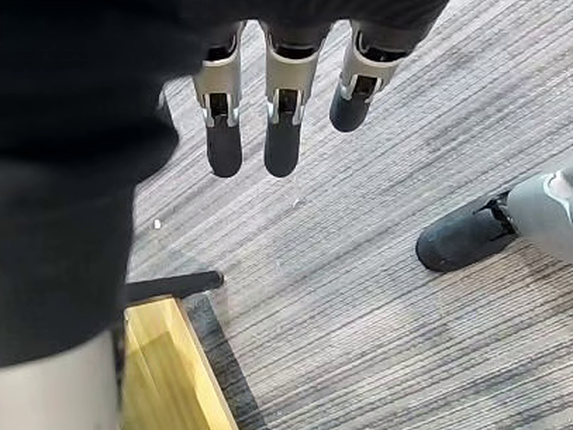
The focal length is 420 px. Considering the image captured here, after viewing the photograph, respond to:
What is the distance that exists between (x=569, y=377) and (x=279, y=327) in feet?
1.143

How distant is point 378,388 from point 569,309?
0.242 meters

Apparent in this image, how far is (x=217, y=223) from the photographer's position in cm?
67.0

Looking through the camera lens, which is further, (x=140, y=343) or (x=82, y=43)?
(x=140, y=343)

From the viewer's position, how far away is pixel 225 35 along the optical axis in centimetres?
10.0

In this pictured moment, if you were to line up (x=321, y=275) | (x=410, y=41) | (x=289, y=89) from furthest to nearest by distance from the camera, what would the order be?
(x=321, y=275) > (x=289, y=89) > (x=410, y=41)

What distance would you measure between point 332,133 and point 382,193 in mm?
109

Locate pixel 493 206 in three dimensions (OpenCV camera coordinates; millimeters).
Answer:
(234, -11, 499)

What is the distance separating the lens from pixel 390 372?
22.44 inches

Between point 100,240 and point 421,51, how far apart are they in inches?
22.74

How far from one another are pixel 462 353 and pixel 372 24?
52.4 cm

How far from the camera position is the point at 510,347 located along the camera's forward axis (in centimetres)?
51.9

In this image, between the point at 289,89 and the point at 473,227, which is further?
the point at 473,227

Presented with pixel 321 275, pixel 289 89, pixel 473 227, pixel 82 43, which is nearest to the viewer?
pixel 82 43

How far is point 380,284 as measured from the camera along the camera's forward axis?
0.573 meters

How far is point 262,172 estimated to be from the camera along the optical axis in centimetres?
63.9

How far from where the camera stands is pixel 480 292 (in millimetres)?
530

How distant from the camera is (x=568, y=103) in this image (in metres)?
0.496

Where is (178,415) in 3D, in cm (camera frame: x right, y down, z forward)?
(-14.3, 26.0, 56.5)

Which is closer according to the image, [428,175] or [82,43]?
[82,43]

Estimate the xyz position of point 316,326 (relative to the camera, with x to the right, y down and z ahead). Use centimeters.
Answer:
(4.0, 15.4, 60.8)

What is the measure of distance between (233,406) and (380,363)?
24.2cm

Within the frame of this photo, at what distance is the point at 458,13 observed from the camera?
21.21 inches
